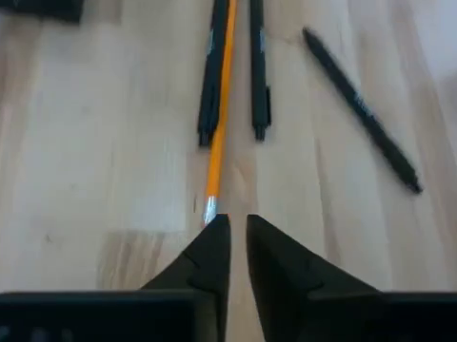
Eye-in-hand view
**Question:** If objects are stored in an array ordered by image column, with index 0 at the left, which gets the last index: the orange wooden pencil seen at (213, 179) or the black pen seen at (402, 166)?
**Answer:** The black pen

**Question:** Which way, left or right, should a helper shove the black pen seen at (402, 166), as seen by the camera, so the gap between it and the gripper grows?
**Answer:** Right

